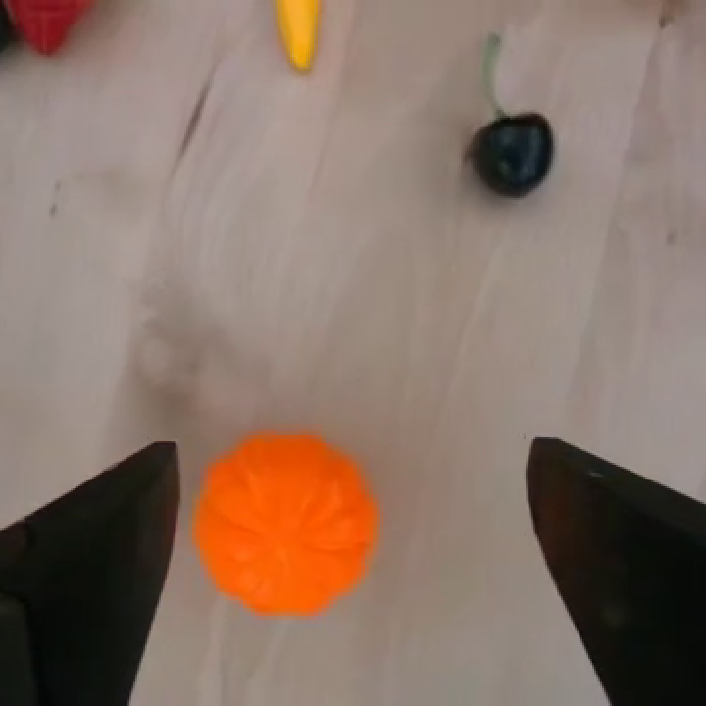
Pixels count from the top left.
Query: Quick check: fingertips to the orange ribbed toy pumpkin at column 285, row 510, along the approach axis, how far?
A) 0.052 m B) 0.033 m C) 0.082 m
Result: A
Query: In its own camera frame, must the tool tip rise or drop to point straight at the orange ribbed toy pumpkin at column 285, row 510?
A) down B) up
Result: A
